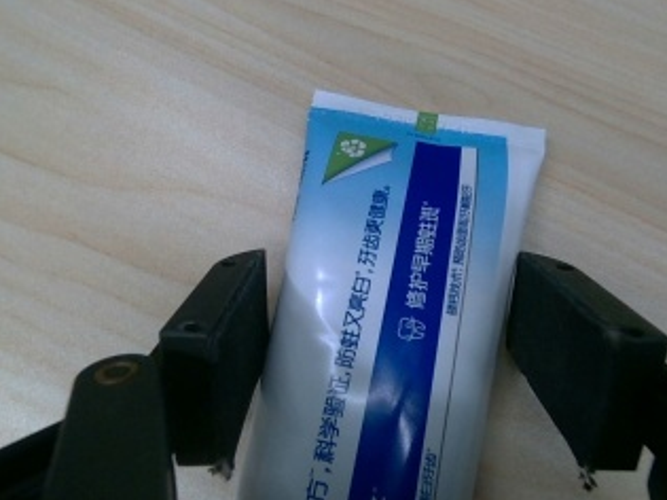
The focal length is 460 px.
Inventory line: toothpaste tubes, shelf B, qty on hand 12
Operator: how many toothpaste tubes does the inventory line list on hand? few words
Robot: 12 tubes
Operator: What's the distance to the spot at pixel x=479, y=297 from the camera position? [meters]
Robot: 0.090 m
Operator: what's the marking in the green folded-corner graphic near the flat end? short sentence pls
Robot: It's a white recycling-style symbol made of arrows.
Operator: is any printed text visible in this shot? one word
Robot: Yes
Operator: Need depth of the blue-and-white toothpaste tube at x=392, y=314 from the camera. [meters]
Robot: 0.088 m
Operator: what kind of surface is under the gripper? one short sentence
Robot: It's a light surface with a wood grain look.
